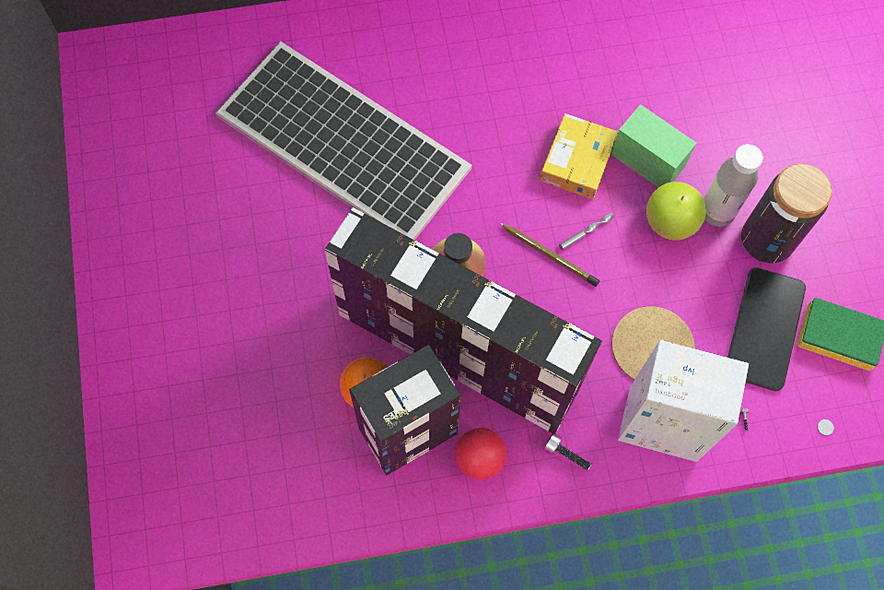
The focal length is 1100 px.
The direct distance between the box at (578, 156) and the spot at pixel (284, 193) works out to thirty-six centimetres.
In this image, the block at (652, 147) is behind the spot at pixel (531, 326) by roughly twenty-two centimetres.
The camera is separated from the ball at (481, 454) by one hundred nineteen centimetres.
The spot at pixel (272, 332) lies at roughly one hundred twenty-nine centimetres from the camera.
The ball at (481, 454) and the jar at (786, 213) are forty-three centimetres apart.
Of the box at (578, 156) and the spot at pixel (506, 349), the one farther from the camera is the box at (578, 156).
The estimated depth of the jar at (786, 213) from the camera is one hundred twenty-one centimetres.
